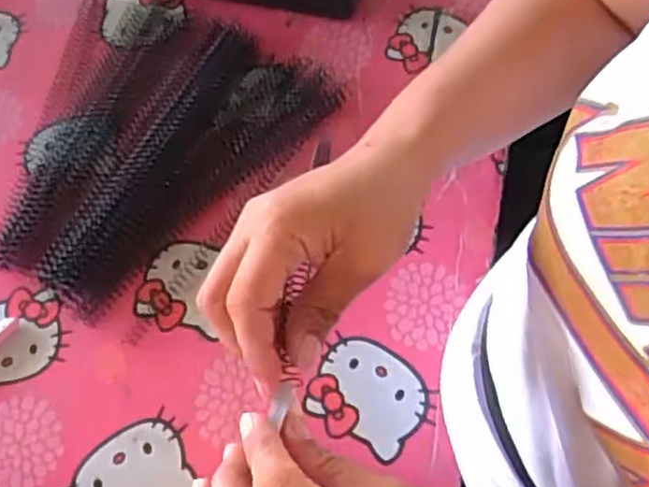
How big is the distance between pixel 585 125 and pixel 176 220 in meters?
0.341

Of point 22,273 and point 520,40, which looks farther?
point 22,273

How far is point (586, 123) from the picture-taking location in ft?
0.917

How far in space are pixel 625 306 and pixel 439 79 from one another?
14.2 cm

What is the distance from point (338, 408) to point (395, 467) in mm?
54

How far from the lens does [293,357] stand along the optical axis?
0.289m

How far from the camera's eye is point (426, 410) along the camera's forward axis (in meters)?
0.490

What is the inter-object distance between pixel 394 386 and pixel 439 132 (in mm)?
228

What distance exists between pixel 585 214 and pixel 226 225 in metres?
0.329

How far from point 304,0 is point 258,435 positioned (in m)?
0.457

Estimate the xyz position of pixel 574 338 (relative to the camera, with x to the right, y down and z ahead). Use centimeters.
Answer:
(10.1, 3.9, 29.1)

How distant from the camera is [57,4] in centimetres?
64.2

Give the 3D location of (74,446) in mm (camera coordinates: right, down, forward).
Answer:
(-175, 142, 470)

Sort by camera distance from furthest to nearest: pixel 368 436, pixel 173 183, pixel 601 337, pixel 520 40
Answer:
pixel 173 183 → pixel 368 436 → pixel 520 40 → pixel 601 337

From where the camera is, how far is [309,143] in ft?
1.882

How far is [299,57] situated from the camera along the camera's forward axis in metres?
0.615

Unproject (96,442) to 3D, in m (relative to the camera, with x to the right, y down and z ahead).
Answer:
(-0.160, 0.140, 0.472)

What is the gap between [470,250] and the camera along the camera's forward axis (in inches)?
21.50

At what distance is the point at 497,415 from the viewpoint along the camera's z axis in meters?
0.406

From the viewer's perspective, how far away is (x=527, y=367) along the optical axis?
0.348 metres

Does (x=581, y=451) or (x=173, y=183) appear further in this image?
(x=173, y=183)

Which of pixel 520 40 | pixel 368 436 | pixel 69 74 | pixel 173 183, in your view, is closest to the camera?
pixel 520 40

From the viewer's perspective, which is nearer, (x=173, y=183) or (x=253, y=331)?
(x=253, y=331)
